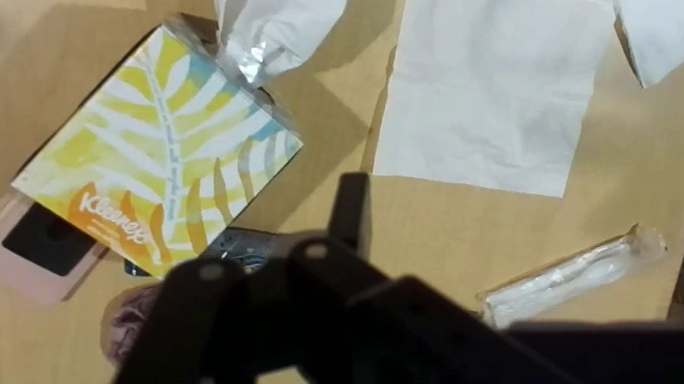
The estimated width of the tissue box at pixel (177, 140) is 13.0 centimeters.
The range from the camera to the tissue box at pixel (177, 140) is 37.2 centimeters.
